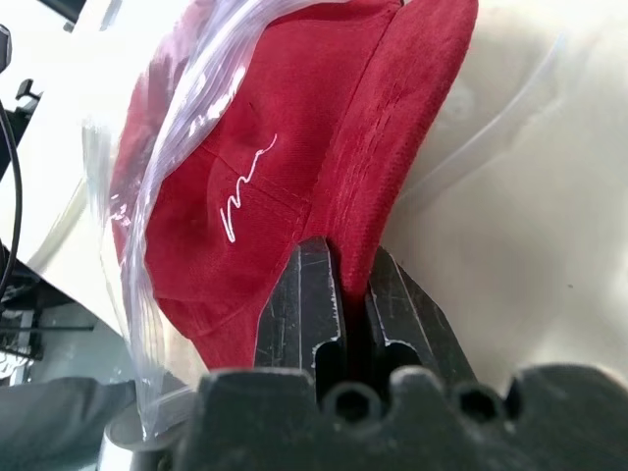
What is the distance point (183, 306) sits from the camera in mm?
166

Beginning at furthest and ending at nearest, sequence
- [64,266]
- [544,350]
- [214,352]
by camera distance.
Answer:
1. [64,266]
2. [214,352]
3. [544,350]

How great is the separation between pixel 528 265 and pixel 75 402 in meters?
1.089

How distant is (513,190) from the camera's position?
12.1 centimetres

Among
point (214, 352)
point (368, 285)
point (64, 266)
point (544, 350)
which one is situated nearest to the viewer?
point (368, 285)

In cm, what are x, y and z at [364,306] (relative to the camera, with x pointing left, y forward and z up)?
(-1.0, 7.1, -1.3)

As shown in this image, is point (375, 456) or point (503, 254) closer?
point (375, 456)

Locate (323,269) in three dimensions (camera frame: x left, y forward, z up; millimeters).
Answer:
(-3, 74, -7)

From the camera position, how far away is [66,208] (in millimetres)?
348

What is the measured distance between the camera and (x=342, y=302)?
0.073 meters

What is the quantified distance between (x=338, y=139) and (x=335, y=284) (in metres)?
0.064

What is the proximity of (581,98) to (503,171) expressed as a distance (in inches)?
1.24

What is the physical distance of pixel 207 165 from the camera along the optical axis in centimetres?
17.7

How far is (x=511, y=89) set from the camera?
132mm

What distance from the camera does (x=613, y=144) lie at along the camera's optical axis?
11.1 centimetres

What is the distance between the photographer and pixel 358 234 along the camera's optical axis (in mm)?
75

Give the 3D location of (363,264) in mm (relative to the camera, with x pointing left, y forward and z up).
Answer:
(-10, 73, -6)

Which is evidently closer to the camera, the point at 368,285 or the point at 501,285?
the point at 368,285

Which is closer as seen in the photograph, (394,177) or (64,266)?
(394,177)

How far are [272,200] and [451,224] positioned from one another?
0.061 meters

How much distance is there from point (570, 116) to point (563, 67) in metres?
0.019

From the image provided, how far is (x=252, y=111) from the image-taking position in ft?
0.517
